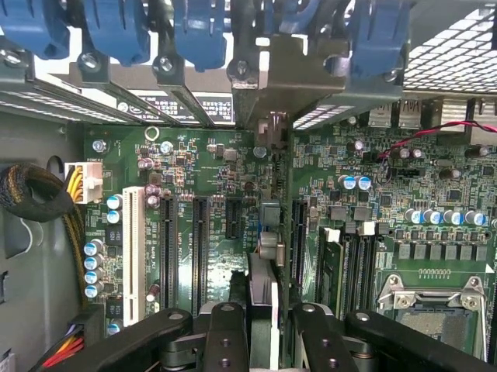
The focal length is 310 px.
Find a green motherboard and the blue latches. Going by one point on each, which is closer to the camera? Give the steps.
Green motherboard: pixel (372, 202), depth ≈ 19.8 cm
Blue latches: pixel (203, 32), depth ≈ 7.0 cm
Comparison: 7.0 < 19.8
Answer: blue latches
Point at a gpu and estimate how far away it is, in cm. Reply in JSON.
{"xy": [262, 279], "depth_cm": 13.4}
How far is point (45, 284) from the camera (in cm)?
16.8
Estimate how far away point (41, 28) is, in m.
0.069
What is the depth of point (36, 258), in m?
0.160
